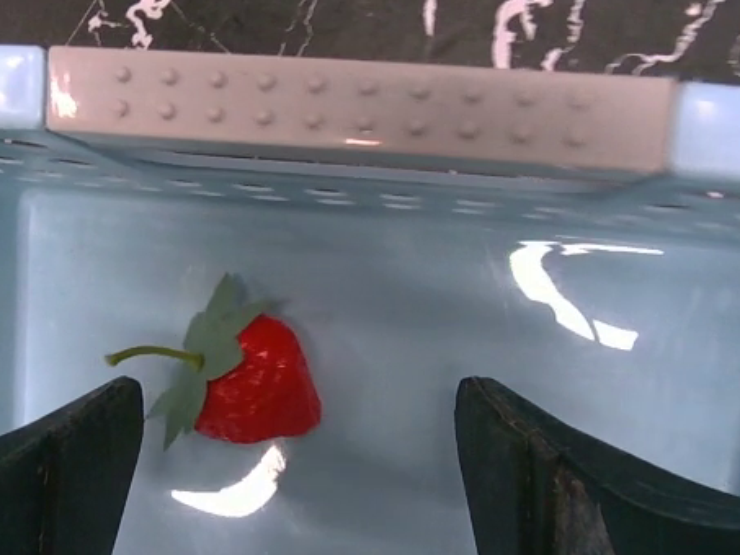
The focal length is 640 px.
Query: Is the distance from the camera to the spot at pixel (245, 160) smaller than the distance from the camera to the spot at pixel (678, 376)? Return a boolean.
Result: true
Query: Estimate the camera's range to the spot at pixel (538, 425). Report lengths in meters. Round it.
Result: Looks like 0.11 metres.
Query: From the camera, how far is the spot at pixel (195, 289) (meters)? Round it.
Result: It's about 0.17 metres away.
